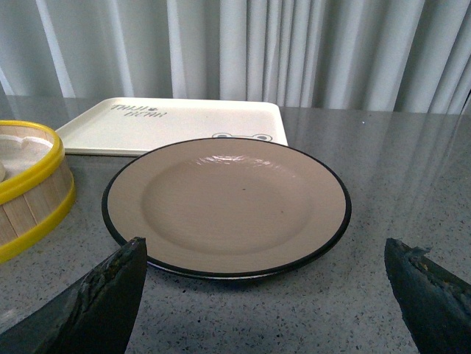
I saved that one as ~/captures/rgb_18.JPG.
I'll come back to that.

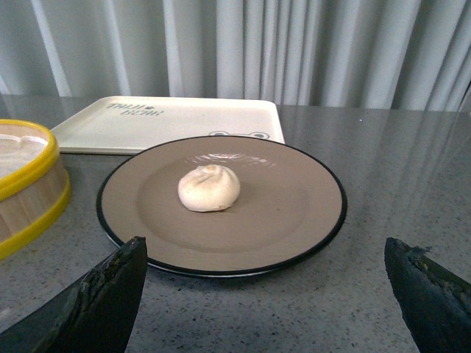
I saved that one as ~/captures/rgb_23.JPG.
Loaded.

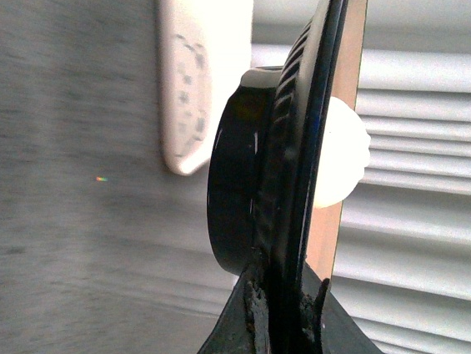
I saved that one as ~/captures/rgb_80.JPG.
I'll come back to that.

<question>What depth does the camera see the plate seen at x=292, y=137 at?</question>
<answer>Estimated at 8 centimetres.</answer>
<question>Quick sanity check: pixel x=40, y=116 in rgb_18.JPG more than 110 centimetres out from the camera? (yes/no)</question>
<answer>no</answer>
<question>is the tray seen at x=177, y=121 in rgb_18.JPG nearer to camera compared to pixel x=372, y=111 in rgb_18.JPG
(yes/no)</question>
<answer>yes</answer>
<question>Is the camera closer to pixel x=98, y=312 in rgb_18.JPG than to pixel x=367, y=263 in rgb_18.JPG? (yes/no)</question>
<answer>yes</answer>
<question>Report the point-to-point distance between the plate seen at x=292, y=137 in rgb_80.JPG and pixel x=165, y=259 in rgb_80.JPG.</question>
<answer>Just about 30 centimetres.</answer>
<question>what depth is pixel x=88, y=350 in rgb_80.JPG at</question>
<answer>23 centimetres from the camera.</answer>
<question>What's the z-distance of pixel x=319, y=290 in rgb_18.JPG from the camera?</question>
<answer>Roughly 23 centimetres from the viewpoint.</answer>
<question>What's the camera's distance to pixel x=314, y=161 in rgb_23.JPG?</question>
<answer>That's 31 centimetres.</answer>
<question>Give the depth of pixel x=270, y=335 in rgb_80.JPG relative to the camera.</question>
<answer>Its depth is about 7 centimetres.</answer>
